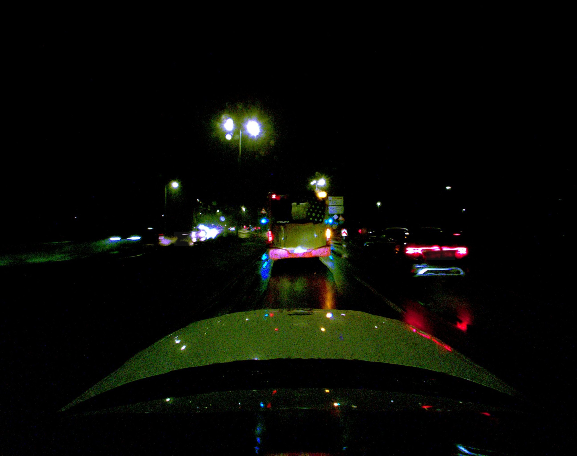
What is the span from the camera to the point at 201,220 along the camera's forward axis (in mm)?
8333

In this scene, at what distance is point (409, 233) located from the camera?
19.2 feet

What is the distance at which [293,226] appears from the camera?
8.21 metres

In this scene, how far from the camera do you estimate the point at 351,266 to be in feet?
27.5

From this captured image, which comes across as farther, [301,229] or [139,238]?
[139,238]

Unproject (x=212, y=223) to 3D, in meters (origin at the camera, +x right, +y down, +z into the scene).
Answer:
(-3.20, -0.11, 8.68)

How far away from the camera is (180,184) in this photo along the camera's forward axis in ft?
163

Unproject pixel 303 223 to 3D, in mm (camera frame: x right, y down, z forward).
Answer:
(424, -126, 8218)

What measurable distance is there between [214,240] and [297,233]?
17.6ft

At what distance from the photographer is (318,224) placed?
27.1ft

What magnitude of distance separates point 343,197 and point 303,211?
78.4ft

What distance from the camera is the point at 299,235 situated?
8.23 meters

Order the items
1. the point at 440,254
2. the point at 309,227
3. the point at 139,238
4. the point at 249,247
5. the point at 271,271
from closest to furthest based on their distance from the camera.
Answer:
the point at 440,254 → the point at 271,271 → the point at 309,227 → the point at 249,247 → the point at 139,238

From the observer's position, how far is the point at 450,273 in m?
5.22

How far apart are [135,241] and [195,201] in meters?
34.1

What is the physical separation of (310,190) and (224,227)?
11.6 feet

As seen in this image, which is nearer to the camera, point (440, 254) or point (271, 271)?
point (440, 254)

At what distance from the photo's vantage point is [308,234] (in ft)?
27.0

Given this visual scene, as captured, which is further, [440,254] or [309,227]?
[309,227]

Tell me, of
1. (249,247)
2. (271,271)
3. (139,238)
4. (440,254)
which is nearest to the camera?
(440,254)

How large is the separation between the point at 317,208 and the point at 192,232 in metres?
33.8

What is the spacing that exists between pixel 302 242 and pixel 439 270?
4.41 metres

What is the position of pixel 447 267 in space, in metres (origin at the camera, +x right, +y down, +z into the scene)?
(3.79, 0.99, 5.28)
